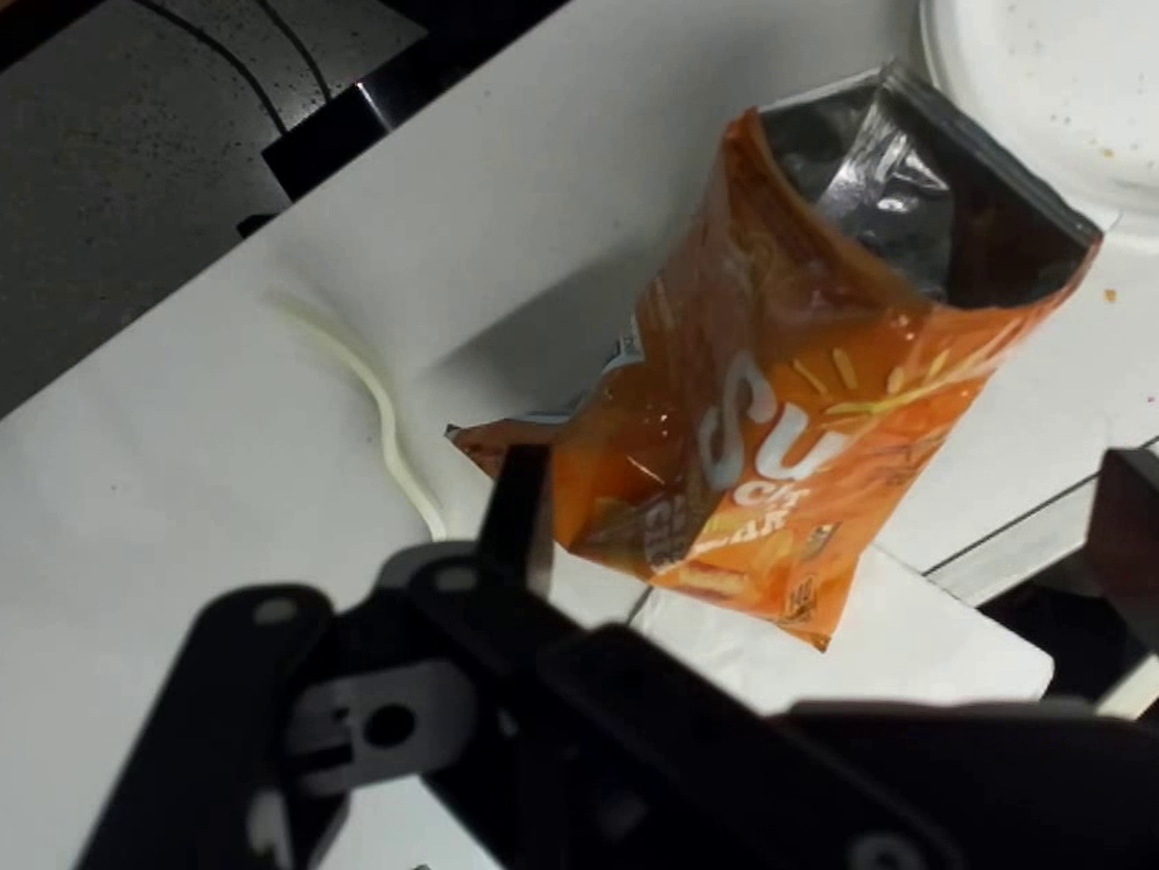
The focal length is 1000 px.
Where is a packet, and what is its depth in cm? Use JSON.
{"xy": [821, 246], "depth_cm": 19.0}
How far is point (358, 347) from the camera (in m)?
0.31
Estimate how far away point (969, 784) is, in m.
0.09
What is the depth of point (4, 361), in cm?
127.1
